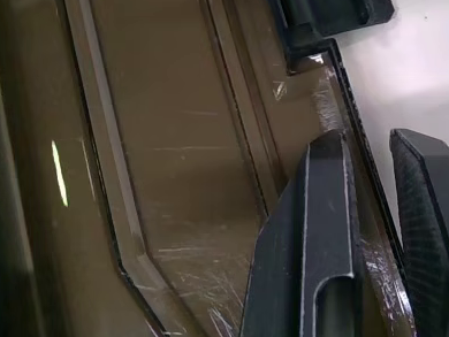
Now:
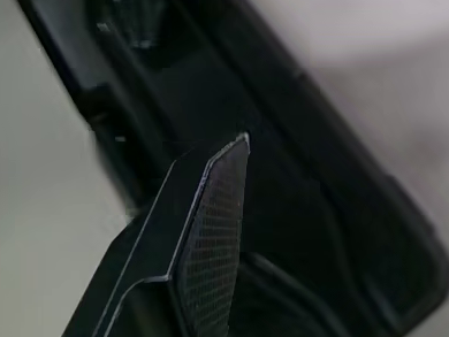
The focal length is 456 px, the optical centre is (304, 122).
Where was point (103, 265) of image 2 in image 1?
on the gripper
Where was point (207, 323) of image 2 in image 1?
on the gripper
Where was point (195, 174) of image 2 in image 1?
on the gripper
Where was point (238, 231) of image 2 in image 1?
on the gripper
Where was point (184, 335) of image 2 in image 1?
on the gripper
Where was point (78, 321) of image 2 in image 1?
on the gripper
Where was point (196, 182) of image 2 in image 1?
on the gripper
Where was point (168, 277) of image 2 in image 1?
on the gripper
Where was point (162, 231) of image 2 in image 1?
on the gripper
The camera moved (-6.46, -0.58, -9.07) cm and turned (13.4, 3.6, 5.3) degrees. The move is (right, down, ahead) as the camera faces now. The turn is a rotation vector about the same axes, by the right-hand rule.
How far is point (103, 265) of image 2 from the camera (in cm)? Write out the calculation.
Match in image 1: it moves with the camera, so can't triangulate
Depth by eye ≈ 6.1 cm
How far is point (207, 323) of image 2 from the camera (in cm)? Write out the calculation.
Match in image 1: it moves with the camera, so can't triangulate
Depth by eye ≈ 6.9 cm
